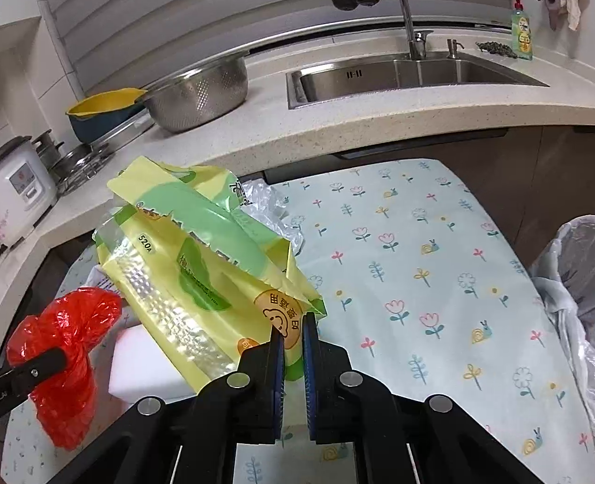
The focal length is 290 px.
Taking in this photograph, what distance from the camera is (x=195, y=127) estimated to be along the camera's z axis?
53.9 cm

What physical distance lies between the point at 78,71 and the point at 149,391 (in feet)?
3.787

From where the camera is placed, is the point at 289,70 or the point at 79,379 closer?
the point at 79,379

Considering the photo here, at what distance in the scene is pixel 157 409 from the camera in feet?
0.204

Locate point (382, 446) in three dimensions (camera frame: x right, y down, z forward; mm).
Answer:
(19, 46, 51)

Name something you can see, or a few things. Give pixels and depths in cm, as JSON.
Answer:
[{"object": "pale bench", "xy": [409, 266], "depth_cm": 24.6}, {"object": "yellow-green wrapper", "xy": [199, 275], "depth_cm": 14.1}]

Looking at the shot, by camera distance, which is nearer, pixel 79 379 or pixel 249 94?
pixel 79 379

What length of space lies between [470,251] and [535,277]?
0.082 m

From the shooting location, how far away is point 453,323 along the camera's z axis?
7.60 inches

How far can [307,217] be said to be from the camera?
1.099ft

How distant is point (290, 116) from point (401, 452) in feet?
1.461

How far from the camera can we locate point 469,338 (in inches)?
7.06

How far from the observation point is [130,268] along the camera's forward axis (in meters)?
0.148

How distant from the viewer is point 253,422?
6.5 centimetres

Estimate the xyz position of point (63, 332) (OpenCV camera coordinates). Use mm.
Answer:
(-198, 74, 175)

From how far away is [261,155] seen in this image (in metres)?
0.381

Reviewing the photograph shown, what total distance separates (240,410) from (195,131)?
1.798 ft

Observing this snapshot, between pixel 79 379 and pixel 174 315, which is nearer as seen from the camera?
pixel 174 315
